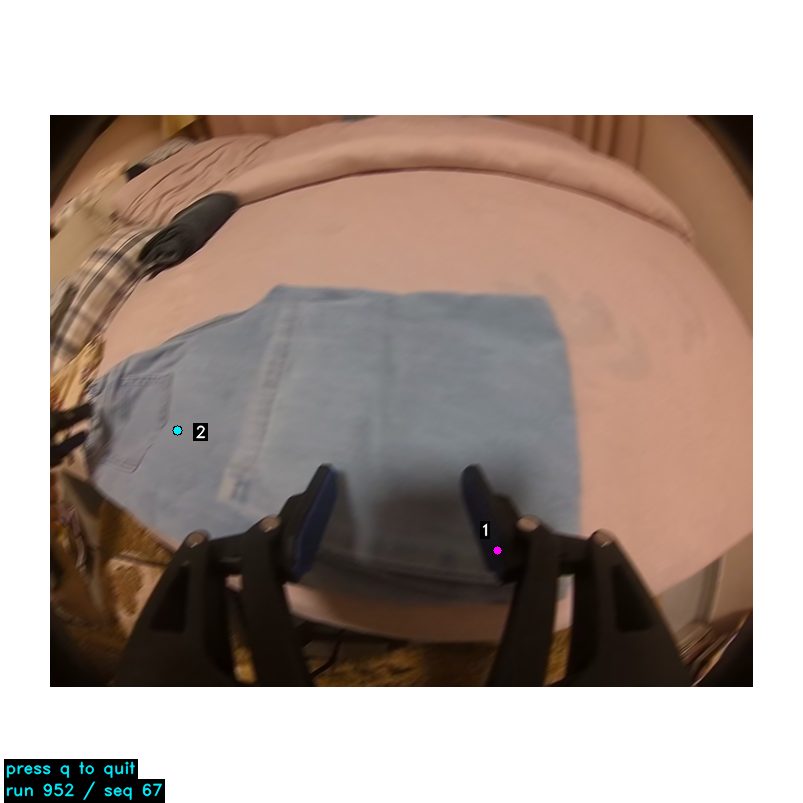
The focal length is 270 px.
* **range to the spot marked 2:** 167 millimeters
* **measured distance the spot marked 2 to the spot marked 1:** 241 millimeters
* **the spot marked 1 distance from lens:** 69 millimeters
